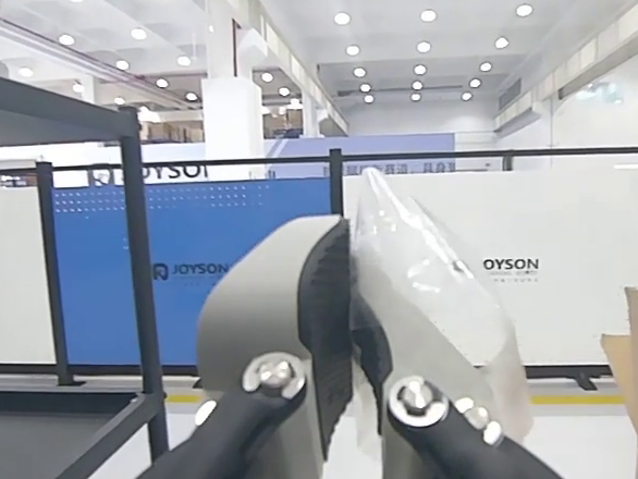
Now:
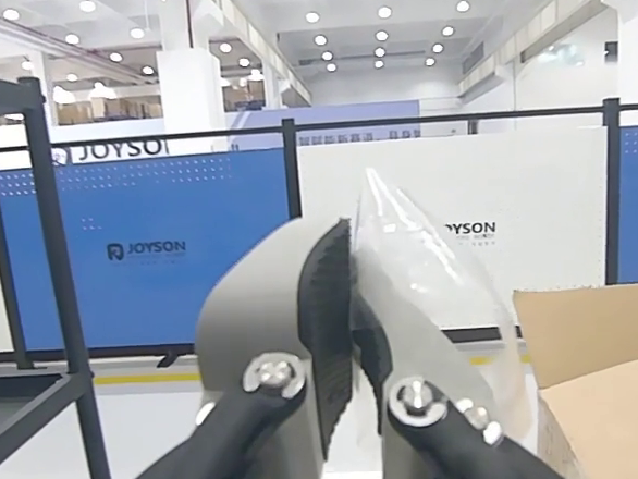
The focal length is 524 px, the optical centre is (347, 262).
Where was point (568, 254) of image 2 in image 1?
[610, 294]
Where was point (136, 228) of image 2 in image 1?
[179, 249]
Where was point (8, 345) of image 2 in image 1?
[51, 358]
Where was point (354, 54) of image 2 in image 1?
[392, 87]
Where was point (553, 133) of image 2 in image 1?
[590, 171]
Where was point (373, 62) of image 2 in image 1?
[411, 95]
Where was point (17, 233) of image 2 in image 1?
[65, 249]
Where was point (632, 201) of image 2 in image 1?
out of view
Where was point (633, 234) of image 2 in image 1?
out of view
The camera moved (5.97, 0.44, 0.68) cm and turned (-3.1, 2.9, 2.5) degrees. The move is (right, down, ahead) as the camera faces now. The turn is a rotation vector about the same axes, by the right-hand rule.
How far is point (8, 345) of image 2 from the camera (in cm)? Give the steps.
In image 1: (51, 358)
Lens distortion: too large to triangulate
Depth ≈ 258.0 cm
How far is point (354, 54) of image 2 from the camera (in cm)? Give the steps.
In image 1: (392, 87)
Lens distortion: small
With the camera's turn undone = (392, 87) rotated by (3.1, -2.9, -2.5) degrees = (358, 54)
Parallax in x = 358 - 354 = 4 px, too small to triangulate
Depth ≈ 749.4 cm
